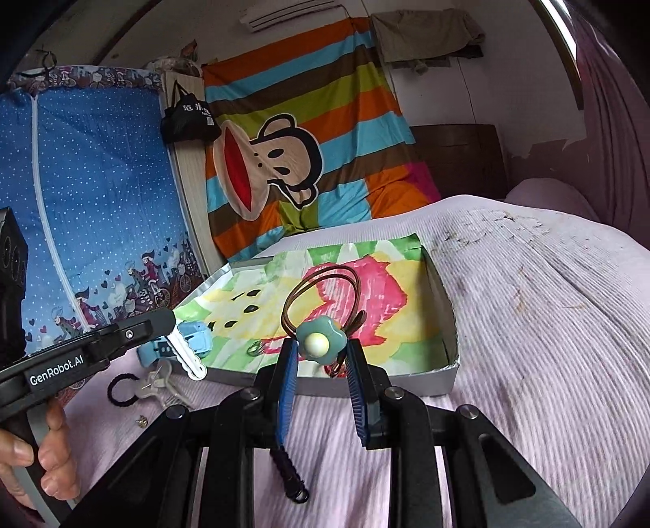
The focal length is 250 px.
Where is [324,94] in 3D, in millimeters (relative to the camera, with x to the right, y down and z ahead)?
(27, -1223, 1286)

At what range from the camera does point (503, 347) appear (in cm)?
16.6

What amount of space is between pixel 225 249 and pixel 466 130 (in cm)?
174.2

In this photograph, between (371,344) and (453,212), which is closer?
(371,344)

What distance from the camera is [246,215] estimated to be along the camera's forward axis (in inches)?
51.94

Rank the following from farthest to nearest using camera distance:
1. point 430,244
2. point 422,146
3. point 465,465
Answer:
point 422,146
point 430,244
point 465,465

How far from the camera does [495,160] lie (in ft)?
3.976

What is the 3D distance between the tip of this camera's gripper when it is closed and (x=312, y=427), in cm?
8.8

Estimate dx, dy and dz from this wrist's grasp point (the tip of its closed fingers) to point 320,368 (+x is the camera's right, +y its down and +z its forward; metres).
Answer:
(-0.001, 0.042, 0.091)

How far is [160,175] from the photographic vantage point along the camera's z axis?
959mm

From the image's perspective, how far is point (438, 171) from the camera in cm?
135.2

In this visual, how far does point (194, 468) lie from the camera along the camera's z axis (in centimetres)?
5.1

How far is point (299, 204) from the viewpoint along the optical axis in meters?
1.365

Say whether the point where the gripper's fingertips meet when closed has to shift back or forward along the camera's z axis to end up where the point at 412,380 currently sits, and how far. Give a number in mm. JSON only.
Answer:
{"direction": "forward", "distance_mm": 31}

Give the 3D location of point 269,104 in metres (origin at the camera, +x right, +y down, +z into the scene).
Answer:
(-0.338, -1.192, 1.328)

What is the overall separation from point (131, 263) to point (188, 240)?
1.408 ft

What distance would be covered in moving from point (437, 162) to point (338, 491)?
1682mm

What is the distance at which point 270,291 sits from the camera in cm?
38.1

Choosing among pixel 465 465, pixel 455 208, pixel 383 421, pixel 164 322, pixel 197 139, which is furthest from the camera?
pixel 197 139

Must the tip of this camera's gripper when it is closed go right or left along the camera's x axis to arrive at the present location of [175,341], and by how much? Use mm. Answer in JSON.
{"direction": "left", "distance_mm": 102}

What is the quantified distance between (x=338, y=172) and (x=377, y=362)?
132.4cm

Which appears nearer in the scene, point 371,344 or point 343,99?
point 371,344

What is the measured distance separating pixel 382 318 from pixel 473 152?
1610 mm

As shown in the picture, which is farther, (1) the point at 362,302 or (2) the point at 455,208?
(2) the point at 455,208

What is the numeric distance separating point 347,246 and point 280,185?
110.7 centimetres

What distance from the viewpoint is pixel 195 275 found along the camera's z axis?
1216 mm

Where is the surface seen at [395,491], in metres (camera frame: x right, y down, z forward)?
(0.017, 0.049, 0.041)
